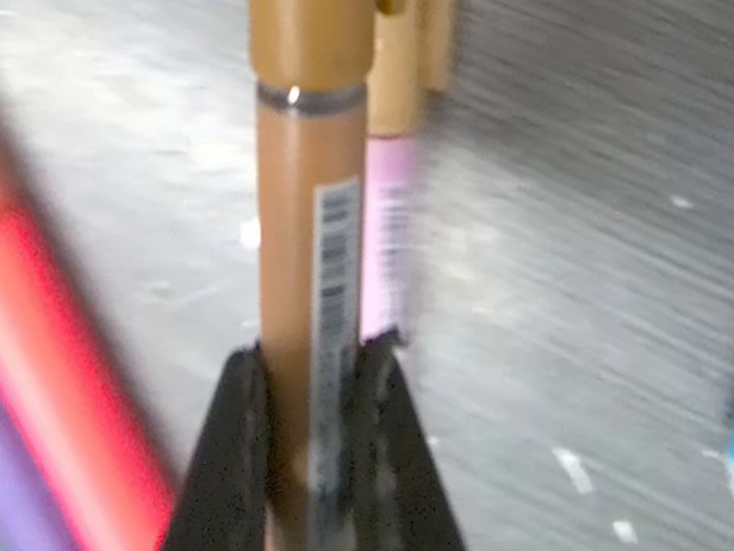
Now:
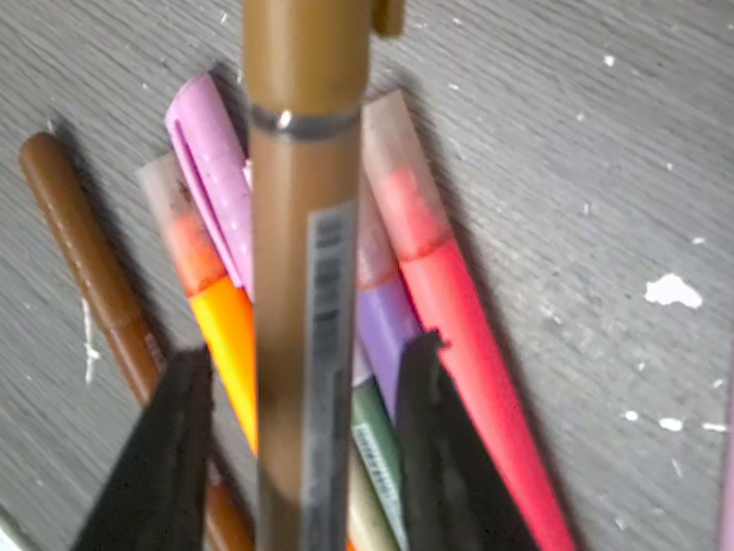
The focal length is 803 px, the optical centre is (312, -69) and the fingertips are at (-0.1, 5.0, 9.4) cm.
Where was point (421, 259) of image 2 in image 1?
out of view
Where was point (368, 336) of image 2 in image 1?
out of view
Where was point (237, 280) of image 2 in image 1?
out of view
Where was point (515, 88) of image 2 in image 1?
[70, 4]
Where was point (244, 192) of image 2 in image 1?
out of view
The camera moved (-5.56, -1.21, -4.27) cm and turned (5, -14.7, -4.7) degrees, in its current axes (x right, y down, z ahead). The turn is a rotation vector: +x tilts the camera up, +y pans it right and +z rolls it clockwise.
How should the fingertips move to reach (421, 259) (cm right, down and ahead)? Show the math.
Match in image 1: out of view, so can't triangulate
Depth: about 18.9 cm
Right of the camera: about 2.6 cm
Down from the camera: about 7.2 cm
From the fingertips = (right, down, depth) - fingertips = (2.6, 7.2, 18.9) - (-0.1, 5.0, 9.4) = (2.7, 2.2, 9.5) cm
Between the fingers? no
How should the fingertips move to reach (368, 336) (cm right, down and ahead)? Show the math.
Match in image 1: out of view, so can't triangulate
Depth: about 19.7 cm
Right of the camera: about 1.4 cm
Down from the camera: about 9.3 cm
From the fingertips = (right, down, depth) - fingertips = (1.4, 9.3, 19.7) - (-0.1, 5.0, 9.4) = (1.5, 4.3, 10.3) cm
Between the fingers? no
